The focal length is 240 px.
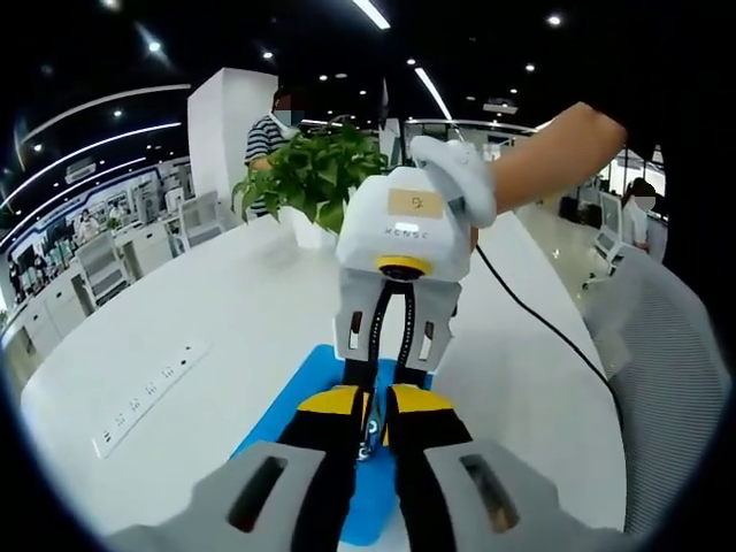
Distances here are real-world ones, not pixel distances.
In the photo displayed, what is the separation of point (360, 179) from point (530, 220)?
456.2cm

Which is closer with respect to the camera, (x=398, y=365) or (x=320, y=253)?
(x=398, y=365)

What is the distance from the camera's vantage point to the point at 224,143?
221.2 centimetres

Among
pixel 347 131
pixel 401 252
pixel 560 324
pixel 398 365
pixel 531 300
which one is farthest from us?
pixel 347 131

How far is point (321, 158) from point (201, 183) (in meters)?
3.261

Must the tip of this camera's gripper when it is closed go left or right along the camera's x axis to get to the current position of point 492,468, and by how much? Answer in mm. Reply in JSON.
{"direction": "right", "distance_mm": 27}

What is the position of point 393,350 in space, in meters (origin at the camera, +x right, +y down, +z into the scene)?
(0.027, 0.095, 0.305)

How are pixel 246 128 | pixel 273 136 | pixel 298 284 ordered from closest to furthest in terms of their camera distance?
pixel 298 284 → pixel 273 136 → pixel 246 128

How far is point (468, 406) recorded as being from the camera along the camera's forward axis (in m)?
0.217

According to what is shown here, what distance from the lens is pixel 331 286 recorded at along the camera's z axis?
45.9 centimetres

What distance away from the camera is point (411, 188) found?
10.8cm

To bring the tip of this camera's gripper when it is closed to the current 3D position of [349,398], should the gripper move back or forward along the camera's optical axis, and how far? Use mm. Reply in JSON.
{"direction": "back", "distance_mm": 20}

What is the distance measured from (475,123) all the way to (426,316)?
248.76 inches

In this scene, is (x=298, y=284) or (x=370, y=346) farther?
(x=298, y=284)

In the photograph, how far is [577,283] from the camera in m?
1.898

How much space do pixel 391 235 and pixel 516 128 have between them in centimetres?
651.6

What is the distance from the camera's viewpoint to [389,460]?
0.172 meters

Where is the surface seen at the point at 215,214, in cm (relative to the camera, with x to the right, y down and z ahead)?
(-163.9, -65.0, 208.6)

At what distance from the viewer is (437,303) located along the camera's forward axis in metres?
0.160

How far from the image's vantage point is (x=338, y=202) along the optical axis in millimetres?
531

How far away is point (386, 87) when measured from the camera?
1.428 metres

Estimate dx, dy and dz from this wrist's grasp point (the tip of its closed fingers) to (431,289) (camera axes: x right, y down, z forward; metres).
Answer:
(0.036, -0.050, 0.044)

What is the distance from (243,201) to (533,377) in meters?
0.614

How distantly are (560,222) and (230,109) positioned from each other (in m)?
5.917

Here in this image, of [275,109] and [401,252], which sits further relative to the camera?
[275,109]

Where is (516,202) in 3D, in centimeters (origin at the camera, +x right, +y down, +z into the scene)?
(13.6, -7.0, 19.4)

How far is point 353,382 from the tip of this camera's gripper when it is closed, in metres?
0.048
